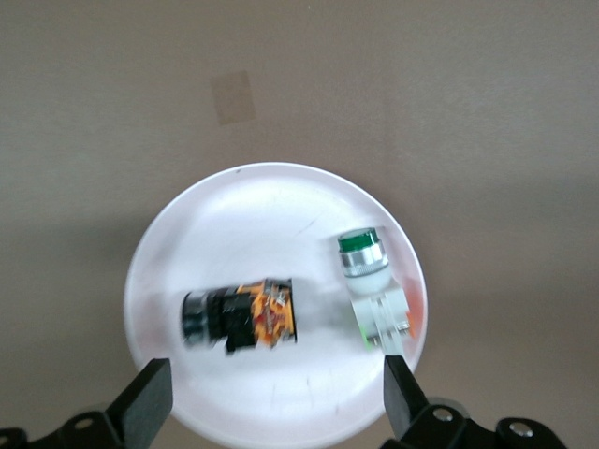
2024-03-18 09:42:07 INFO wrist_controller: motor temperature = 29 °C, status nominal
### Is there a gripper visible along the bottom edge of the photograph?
Yes, there is.

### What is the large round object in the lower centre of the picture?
A white plate.

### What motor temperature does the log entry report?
The log entry reports a motor temperature of 29 °C.

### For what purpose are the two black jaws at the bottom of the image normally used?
They are normally used to grasp and hold objects.

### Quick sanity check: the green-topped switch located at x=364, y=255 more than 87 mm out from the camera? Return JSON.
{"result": true}

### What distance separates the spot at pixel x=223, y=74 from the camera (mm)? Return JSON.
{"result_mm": 221}

